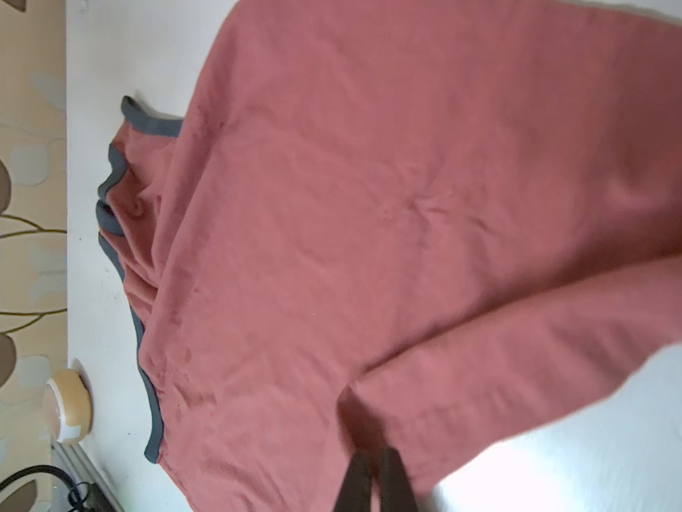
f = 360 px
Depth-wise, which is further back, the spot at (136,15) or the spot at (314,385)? the spot at (136,15)
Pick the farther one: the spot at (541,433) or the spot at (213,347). the spot at (213,347)
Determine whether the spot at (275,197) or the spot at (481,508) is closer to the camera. the spot at (481,508)
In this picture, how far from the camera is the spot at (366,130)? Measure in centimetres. 23.0 cm
